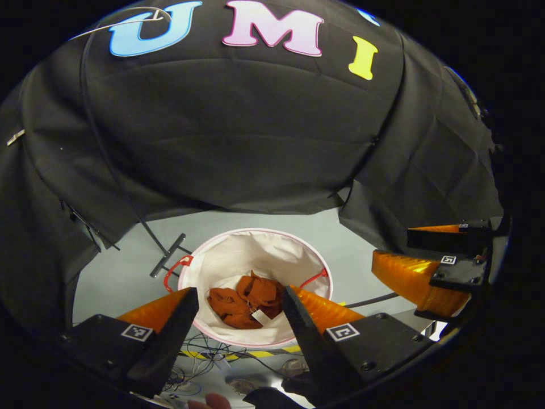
pixel x=230, y=170 camera distance (centimeters): 82.6
lens-to-floor seen at x=121, y=278 distance (centimeters): 62.9
nearest pick (pixel x=285, y=146, the little white paper tag seen at x=260, y=317): little white paper tag seen at x=260, y=317
range to the hamper seen at x=223, y=261 (centimeters): 57.1
pixel x=195, y=168 range from camera (centimeters): 75.6
